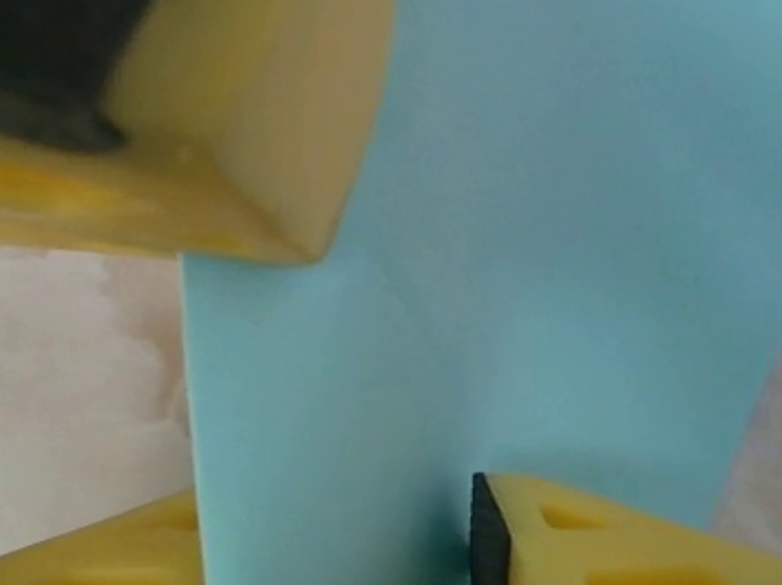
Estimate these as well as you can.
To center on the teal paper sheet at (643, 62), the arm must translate right.
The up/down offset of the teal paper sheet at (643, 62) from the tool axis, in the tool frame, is 3.2 cm up.
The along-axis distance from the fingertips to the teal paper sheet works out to 5.9 cm.
